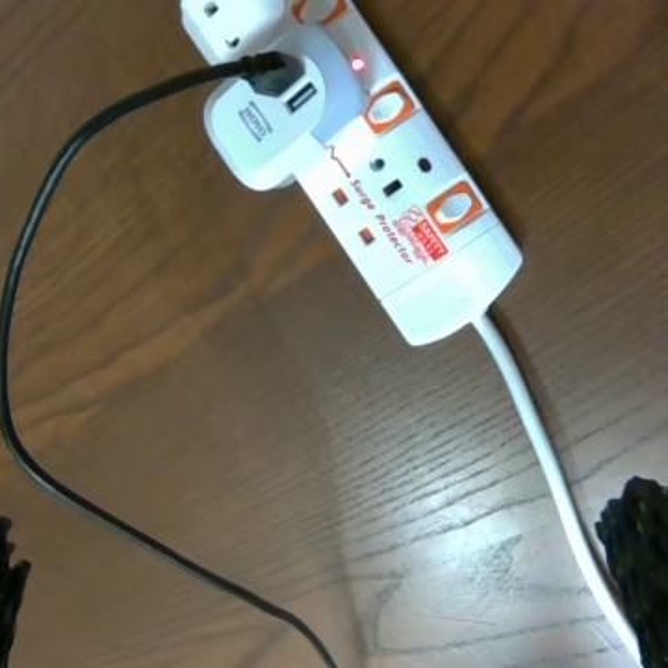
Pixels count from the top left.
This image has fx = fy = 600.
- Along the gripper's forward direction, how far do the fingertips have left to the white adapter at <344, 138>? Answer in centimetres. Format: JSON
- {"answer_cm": 21.9}
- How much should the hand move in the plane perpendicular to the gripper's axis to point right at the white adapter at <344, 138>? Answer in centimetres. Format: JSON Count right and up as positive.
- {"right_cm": 2.5, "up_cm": 3.7}
